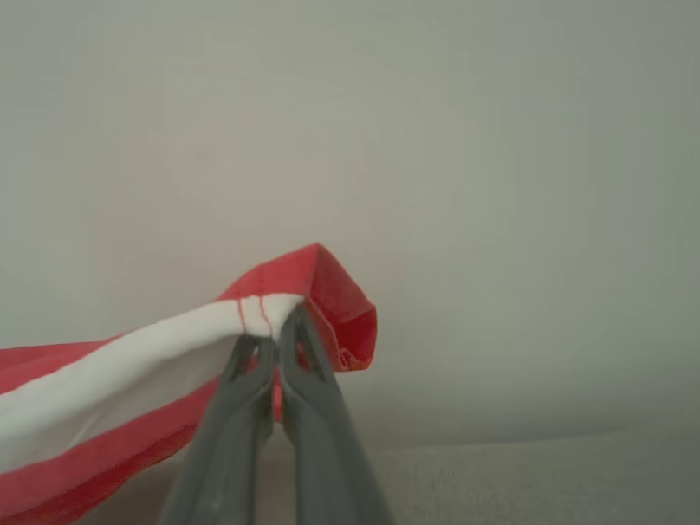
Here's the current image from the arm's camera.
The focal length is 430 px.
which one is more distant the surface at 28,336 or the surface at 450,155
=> surface at 28,336
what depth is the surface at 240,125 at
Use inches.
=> 13.2
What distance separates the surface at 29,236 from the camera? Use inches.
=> 15.2
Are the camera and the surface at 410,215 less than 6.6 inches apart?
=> No
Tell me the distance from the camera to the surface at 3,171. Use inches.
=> 14.1
